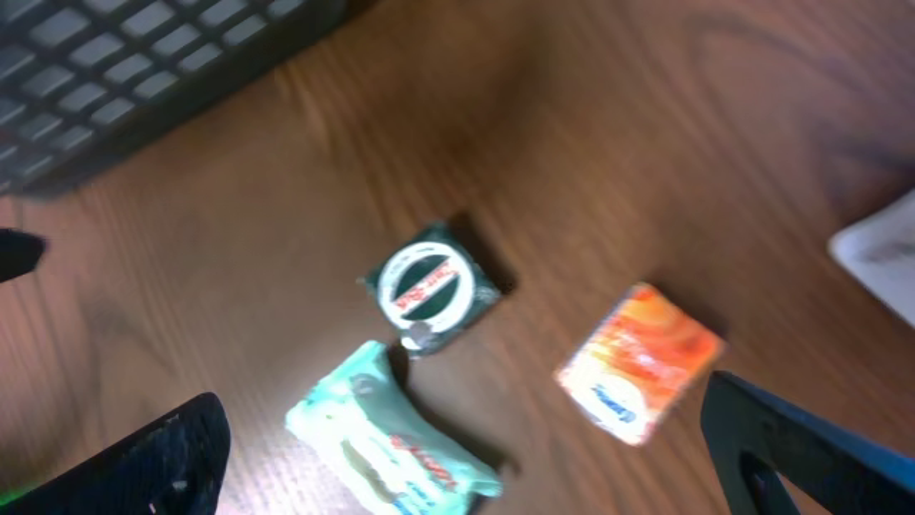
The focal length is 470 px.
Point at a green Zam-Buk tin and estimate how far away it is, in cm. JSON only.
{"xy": [431, 286], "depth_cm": 28.0}
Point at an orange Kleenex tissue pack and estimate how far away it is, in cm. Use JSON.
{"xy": [649, 349], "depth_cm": 24.5}
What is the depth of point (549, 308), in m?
0.288
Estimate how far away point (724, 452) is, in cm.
8.7
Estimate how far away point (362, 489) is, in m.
0.260
